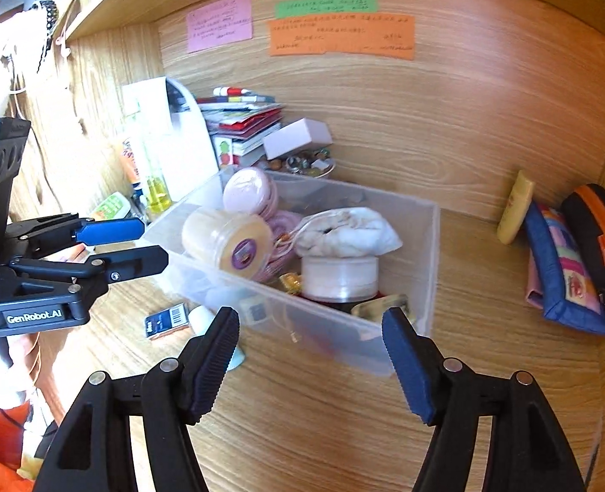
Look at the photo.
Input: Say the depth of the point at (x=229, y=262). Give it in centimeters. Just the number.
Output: 20.7
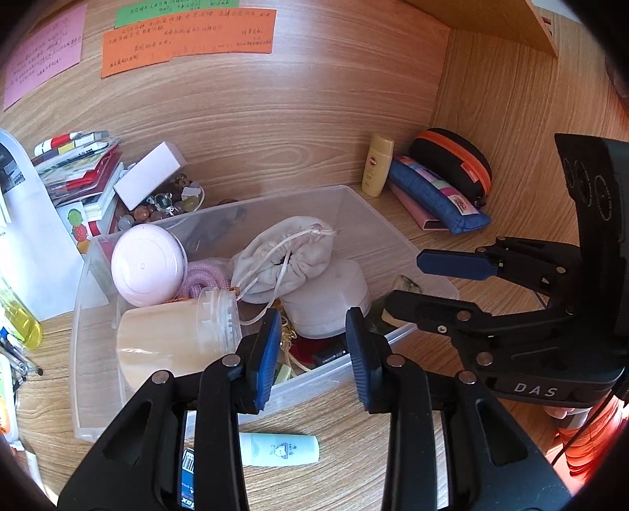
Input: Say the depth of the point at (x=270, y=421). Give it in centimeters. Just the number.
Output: 14.0
